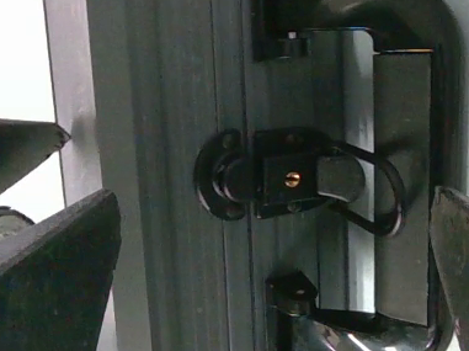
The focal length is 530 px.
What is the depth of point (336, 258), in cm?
22.1
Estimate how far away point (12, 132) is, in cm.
28.1
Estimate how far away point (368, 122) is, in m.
0.209
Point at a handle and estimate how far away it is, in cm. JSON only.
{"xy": [382, 4], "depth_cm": 16.0}
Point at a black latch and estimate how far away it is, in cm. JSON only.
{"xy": [299, 174], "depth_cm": 19.3}
